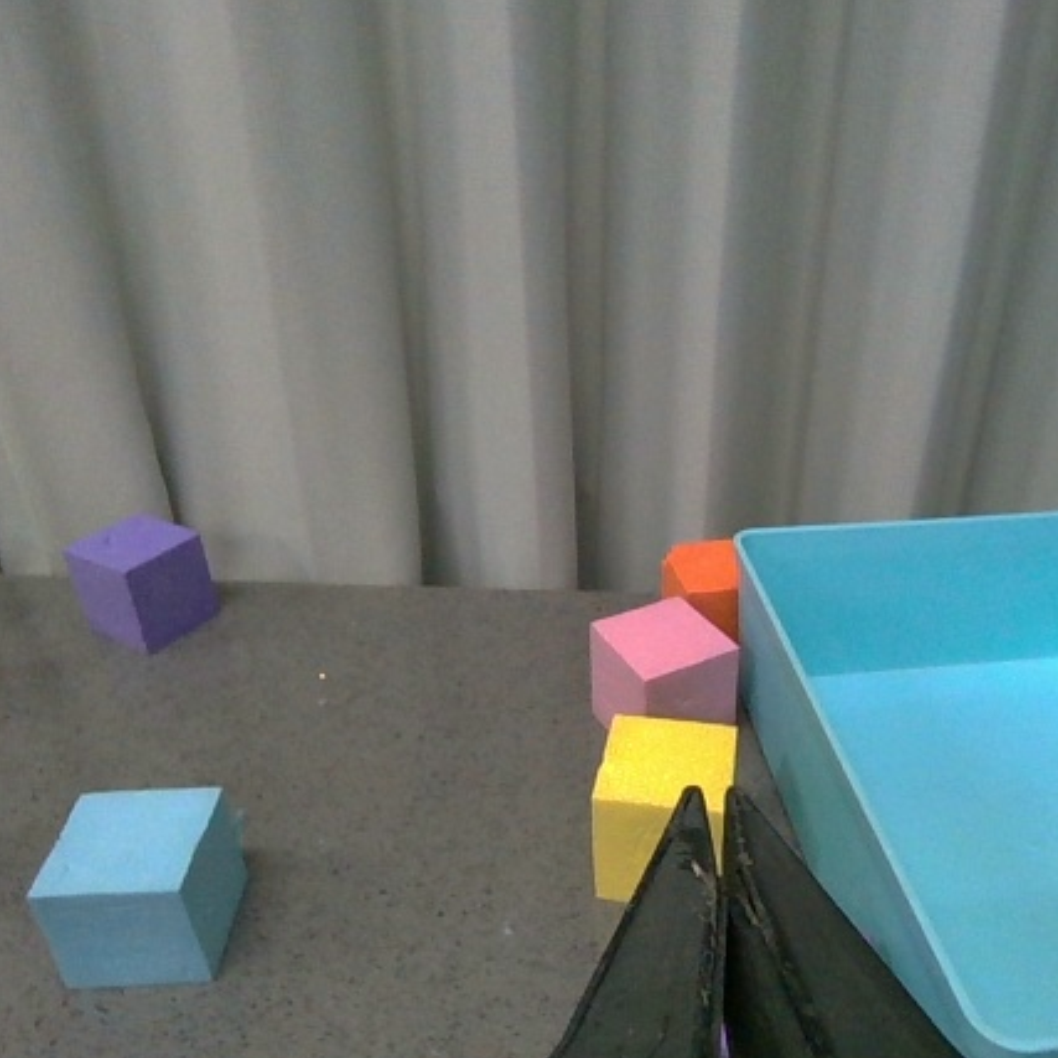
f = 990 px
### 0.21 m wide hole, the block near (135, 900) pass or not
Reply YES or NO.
YES

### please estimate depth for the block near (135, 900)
approximately 38.3 cm

